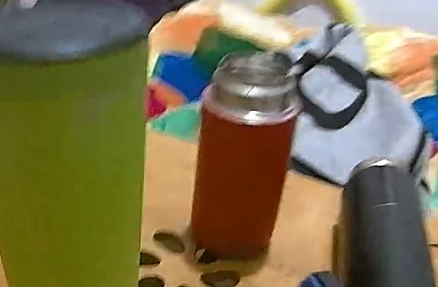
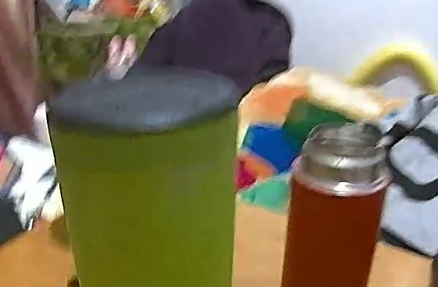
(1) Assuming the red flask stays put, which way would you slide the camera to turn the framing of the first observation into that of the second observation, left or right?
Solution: left
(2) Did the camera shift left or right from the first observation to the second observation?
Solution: left
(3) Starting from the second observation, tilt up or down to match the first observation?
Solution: down
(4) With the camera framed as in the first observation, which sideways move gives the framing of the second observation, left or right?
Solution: left
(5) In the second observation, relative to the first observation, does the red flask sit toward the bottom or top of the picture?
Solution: bottom
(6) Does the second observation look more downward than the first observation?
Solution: no
